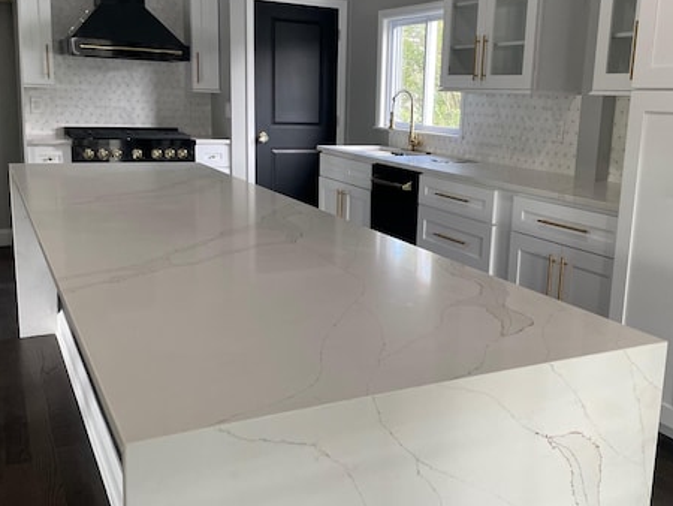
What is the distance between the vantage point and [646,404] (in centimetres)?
127

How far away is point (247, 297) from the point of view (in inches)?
57.1

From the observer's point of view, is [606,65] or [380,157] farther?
[380,157]

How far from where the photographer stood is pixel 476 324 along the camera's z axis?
132 cm

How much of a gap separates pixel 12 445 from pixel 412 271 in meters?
1.87

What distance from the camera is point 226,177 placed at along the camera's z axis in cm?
328

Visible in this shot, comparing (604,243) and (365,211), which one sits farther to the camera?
(365,211)

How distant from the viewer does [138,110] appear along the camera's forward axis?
20.2ft

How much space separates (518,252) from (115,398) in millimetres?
2666

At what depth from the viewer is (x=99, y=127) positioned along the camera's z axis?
19.7ft

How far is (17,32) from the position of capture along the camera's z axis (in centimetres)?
545

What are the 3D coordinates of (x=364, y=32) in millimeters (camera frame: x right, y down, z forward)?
(226, -1786, 5857)

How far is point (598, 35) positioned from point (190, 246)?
2135mm

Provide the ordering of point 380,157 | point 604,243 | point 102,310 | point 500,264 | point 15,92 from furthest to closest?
1. point 15,92
2. point 380,157
3. point 500,264
4. point 604,243
5. point 102,310

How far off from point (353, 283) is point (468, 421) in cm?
54

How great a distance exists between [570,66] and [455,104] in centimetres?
136

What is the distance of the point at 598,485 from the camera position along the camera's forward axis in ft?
4.12

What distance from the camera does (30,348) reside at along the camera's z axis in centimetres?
378

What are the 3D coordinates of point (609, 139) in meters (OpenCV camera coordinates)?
(1.39, -0.57, 3.60)

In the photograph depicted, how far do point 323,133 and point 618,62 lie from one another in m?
3.41

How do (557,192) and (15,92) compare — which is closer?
(557,192)

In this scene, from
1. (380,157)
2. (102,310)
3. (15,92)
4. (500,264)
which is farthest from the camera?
(15,92)

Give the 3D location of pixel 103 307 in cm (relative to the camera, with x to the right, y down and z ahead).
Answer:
(-43, 10, 139)
